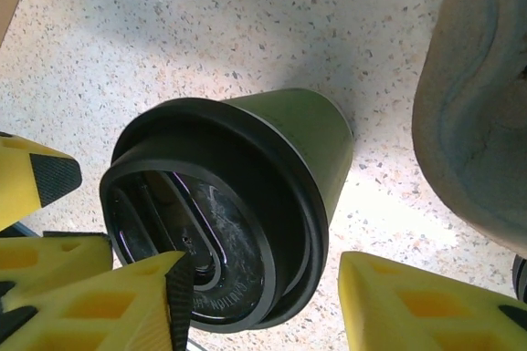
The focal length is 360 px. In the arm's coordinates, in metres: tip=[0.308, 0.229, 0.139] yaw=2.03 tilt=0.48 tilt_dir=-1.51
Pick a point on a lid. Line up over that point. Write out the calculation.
Lid: pixel (216, 232)
Spot straight below the gripper: (272, 256)
Error right in the picture ≈ -0.020 m
Error up in the picture ≈ 0.001 m
Picture right, in the arm's axes = (cos(yaw), sin(yaw)) = (cos(2.03), sin(2.03)) = (-0.443, 0.896)
Picture up, in the arm's axes = (-sin(yaw), cos(yaw)) = (-0.896, -0.443)
Move = error right * picture right + error up * picture up = -0.020 * (-0.443, 0.896) + 0.001 * (-0.896, -0.443) = (0.008, -0.018) m
Goal = tip + move = (0.308, 0.229) + (0.008, -0.018) = (0.316, 0.211) m
Length of the move = sqrt(0.008^2 + (-0.018)^2) = 0.01970 m
Lined up already (within 0.02 m)? 0.01970 < 0.02, so yes
